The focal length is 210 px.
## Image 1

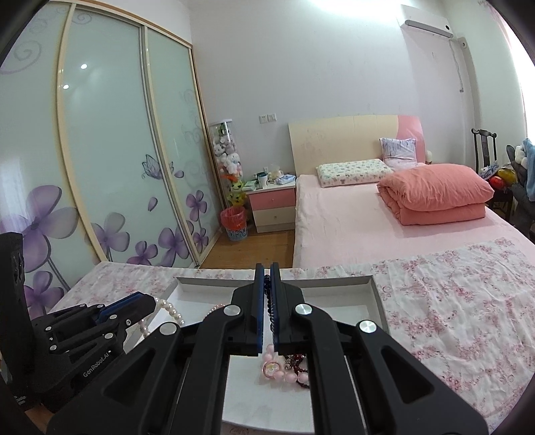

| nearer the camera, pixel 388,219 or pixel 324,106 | Pixel 388,219. |
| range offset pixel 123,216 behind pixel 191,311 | 71.0 cm. |
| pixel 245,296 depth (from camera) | 9.3 cm. |
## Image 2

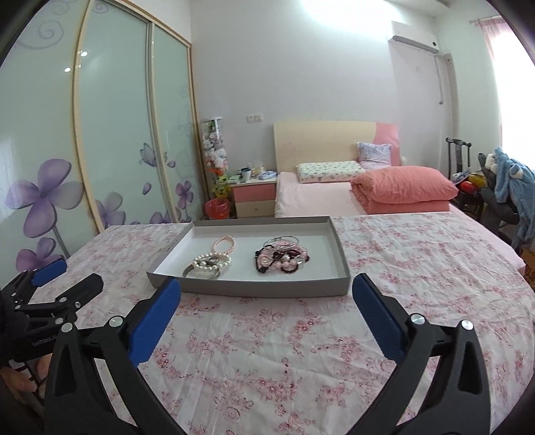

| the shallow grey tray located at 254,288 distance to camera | 27.3 cm. |
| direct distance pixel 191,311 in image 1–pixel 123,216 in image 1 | 102.6 cm. |
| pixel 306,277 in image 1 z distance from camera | 33.3 cm. |
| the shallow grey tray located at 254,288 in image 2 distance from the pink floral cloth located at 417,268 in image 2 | 28.2 cm. |
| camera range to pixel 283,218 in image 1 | 198.0 cm. |
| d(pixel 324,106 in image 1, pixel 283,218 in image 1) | 121.3 cm. |
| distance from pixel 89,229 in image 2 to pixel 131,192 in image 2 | 47.7 cm. |
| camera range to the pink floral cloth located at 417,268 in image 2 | 28.3 cm. |
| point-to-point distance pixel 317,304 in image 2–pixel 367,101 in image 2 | 246.5 cm. |
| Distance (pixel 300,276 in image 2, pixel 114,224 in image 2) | 119.6 cm. |
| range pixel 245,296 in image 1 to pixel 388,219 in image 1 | 114.8 cm. |
